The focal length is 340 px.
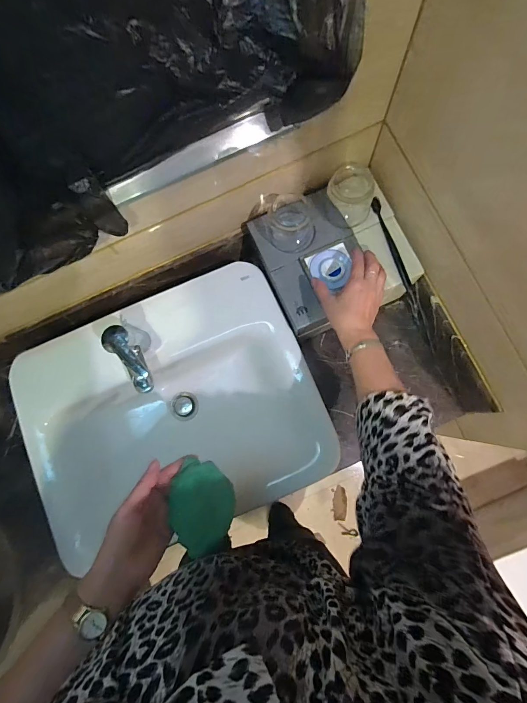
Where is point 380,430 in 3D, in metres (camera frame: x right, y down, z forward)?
(0.141, 0.096, 0.402)

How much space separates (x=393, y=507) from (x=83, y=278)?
2.065 feet

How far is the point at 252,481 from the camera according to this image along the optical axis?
680mm

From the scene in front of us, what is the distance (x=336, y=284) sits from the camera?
0.605 metres

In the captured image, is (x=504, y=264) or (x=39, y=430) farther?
(x=39, y=430)

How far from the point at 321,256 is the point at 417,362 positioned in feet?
0.991

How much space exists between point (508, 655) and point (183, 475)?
0.334m

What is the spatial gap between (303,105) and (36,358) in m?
0.627

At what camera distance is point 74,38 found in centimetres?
30.0

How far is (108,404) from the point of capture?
27.28 inches

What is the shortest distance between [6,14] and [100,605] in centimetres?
51.2

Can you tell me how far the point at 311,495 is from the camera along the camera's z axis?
1.290 meters

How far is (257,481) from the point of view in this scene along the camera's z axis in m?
0.674

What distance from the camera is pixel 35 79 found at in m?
0.314

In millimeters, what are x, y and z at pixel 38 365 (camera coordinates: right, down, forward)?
(-437, 30, 659)

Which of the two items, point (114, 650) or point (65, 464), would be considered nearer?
point (114, 650)

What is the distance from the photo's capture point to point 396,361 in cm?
71.4

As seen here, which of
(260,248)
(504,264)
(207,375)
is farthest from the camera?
(207,375)

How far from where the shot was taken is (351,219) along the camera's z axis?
630 mm

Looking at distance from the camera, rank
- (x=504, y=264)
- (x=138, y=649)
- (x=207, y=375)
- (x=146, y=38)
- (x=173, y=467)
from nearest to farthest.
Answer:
(x=138, y=649) < (x=146, y=38) < (x=173, y=467) < (x=504, y=264) < (x=207, y=375)

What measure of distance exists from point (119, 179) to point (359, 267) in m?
0.359

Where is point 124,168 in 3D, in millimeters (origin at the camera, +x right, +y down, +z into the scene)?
(-171, -223, 424)

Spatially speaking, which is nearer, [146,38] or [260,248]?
[146,38]
